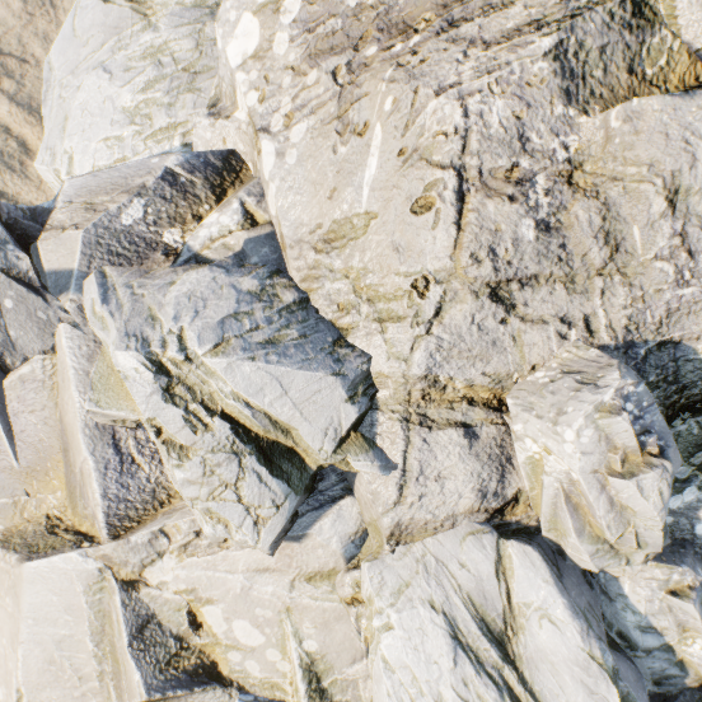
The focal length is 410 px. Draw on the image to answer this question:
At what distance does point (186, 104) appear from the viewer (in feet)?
39.6

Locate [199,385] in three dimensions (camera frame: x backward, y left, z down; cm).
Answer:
(-782, 293, 69)

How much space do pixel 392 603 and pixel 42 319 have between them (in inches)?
386

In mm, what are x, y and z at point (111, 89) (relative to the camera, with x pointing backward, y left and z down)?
(-12773, 7371, -7996)

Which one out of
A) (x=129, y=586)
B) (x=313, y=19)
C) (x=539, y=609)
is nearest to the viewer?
(x=539, y=609)

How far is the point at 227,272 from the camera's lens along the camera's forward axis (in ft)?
28.3

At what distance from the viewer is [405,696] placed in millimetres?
7936

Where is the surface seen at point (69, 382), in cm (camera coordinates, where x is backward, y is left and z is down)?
(-912, 635, 72)

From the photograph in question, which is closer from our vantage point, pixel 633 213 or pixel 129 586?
pixel 633 213

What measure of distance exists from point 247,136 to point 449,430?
776 centimetres

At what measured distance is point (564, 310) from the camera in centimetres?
784

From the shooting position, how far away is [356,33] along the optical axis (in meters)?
8.28

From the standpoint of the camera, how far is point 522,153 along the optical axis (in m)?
7.55

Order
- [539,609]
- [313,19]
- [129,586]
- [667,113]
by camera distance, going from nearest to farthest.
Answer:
[667,113] < [539,609] < [313,19] < [129,586]

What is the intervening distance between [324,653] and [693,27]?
46.7 feet

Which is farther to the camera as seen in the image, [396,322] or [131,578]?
[131,578]

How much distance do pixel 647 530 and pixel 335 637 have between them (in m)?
6.88

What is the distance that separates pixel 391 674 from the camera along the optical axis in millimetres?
8034

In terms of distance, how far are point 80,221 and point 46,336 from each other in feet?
8.82

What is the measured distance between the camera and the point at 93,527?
922 cm

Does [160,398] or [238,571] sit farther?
[238,571]

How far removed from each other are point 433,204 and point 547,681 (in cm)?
935

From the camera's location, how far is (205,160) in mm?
9337
